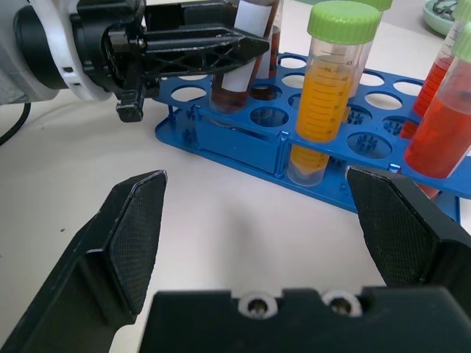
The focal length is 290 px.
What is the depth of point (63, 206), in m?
0.205
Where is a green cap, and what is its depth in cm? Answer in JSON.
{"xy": [337, 21], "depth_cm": 13.8}
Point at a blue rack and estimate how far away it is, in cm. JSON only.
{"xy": [251, 140], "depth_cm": 20.9}
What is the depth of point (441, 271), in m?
0.063
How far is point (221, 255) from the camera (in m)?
0.178
